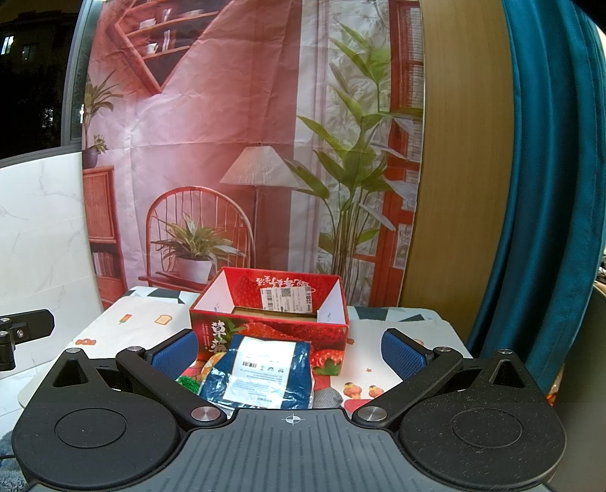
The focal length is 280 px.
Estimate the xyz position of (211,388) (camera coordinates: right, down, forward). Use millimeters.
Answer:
(-127, 195, 406)

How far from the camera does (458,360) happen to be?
75 mm

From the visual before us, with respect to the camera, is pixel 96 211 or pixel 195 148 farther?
pixel 96 211

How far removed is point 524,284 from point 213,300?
69.0 centimetres

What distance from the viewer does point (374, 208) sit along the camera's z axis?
0.830 metres

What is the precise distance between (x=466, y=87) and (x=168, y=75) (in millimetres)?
940

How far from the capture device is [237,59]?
2.296 ft

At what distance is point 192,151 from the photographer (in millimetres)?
822

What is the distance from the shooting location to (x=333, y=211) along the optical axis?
85.0 cm

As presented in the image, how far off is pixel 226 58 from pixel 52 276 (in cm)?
121.4

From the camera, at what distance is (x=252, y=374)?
424 millimetres

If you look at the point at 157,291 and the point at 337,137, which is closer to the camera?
the point at 337,137

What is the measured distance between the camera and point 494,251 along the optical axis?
2.199ft

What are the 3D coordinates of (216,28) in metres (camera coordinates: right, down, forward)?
(-0.246, -0.763, 0.658)

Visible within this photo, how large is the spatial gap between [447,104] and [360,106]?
0.894ft

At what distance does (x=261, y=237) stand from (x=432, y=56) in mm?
821

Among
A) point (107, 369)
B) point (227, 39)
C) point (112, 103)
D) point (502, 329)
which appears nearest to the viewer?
point (107, 369)

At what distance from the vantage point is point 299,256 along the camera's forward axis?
3.009ft

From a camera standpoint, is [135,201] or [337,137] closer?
[337,137]

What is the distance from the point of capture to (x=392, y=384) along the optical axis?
1.695ft

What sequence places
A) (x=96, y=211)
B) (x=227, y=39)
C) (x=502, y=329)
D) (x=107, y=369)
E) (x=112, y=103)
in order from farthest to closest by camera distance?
(x=96, y=211), (x=112, y=103), (x=227, y=39), (x=502, y=329), (x=107, y=369)

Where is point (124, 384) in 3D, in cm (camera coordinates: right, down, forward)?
(-5.6, 4.0, 7.7)

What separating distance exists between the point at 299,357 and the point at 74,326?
135.2cm
